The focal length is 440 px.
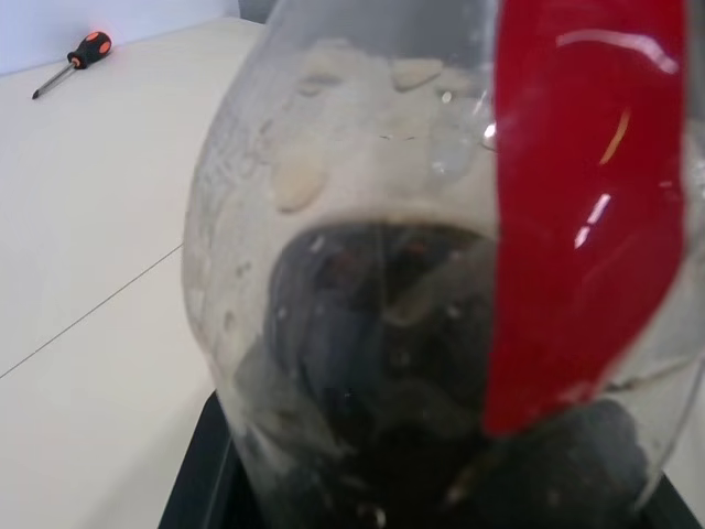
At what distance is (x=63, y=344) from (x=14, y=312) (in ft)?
0.141

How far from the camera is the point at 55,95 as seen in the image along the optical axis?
475 mm

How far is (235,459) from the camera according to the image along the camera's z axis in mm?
65

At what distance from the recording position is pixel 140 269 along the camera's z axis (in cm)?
26.1

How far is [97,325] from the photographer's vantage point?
22.9 cm

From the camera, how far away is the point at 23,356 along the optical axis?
21.3 cm

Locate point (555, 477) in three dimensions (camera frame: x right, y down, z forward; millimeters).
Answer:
(28, 29, 60)

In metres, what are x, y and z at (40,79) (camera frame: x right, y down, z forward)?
(-0.380, -0.224, 0.512)

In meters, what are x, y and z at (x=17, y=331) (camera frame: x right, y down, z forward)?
(-0.179, 0.034, 0.225)

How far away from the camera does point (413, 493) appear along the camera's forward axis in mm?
54

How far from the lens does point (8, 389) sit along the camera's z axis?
0.199 metres

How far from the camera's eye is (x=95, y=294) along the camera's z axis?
9.65 inches

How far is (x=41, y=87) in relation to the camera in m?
0.485
